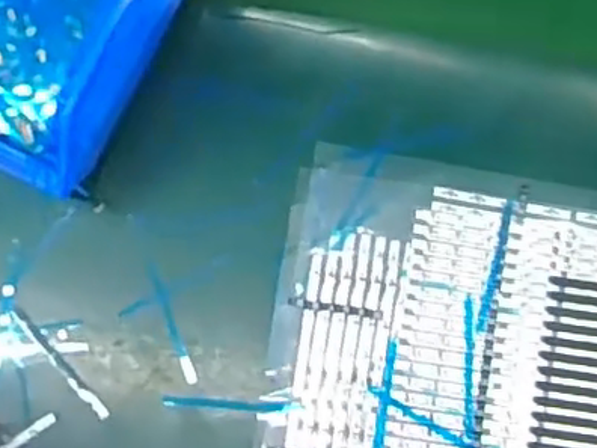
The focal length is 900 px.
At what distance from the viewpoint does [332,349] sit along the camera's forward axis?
376mm

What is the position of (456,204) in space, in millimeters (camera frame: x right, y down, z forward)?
(68, -8, 386)

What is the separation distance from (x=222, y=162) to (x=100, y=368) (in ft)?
0.336

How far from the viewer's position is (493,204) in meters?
0.384

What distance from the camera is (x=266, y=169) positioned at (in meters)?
0.394

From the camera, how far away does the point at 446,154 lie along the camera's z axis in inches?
15.58

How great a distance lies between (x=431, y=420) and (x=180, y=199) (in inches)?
5.63

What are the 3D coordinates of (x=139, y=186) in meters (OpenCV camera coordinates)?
(-0.067, -0.015, 0.396)

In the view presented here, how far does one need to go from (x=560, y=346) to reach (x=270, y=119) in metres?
0.158

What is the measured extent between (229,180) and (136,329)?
0.247ft

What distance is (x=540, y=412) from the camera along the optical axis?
36.7 cm

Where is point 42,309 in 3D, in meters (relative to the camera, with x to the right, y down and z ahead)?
(-0.108, 0.037, 0.389)

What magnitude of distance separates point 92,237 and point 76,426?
0.080 meters

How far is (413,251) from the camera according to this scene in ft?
1.255

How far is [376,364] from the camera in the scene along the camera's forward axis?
14.73 inches

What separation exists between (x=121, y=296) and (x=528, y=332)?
17.4cm

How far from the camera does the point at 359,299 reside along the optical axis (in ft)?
1.243

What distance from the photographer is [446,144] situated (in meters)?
0.398
